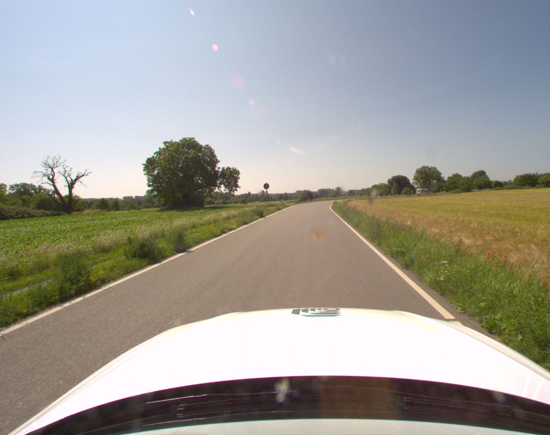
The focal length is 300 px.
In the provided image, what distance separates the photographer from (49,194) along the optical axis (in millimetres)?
70256

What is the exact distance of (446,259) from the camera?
560 centimetres

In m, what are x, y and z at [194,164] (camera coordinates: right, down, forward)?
(-14.95, -9.99, 58.35)

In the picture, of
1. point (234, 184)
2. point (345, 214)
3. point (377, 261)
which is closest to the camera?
point (377, 261)

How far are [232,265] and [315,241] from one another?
393 cm

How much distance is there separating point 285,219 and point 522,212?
13.8 m

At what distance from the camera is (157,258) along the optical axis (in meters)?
8.04

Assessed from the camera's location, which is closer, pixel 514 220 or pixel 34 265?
pixel 34 265

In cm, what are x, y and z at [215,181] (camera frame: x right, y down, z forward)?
(-1177, -750, 6289)

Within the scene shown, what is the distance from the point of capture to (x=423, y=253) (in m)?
6.09

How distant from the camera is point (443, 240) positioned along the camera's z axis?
22.3ft

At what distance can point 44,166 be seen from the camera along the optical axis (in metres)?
62.4

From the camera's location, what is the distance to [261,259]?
24.5ft

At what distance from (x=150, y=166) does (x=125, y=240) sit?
166ft

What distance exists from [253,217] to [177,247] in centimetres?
1085

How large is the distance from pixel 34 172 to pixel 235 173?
3735cm

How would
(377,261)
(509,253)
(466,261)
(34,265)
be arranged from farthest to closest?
(34,265) > (377,261) > (509,253) > (466,261)

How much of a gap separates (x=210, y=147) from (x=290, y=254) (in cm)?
6228

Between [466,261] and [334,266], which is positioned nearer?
[466,261]

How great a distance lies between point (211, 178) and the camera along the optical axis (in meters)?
61.7

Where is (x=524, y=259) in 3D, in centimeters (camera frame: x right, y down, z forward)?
(429, 72, 468)

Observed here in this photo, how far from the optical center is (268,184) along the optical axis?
1147 inches
